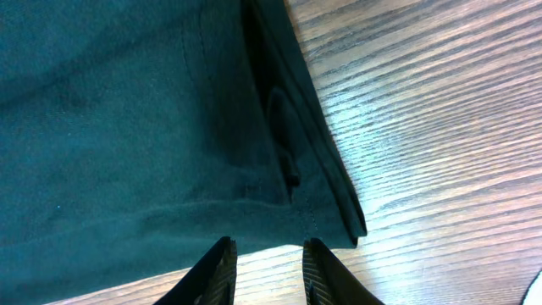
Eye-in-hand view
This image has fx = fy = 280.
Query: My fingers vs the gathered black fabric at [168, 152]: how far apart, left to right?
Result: 2 inches left
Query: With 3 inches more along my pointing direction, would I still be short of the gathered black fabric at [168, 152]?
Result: no
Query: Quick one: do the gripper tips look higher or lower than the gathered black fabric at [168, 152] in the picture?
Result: lower
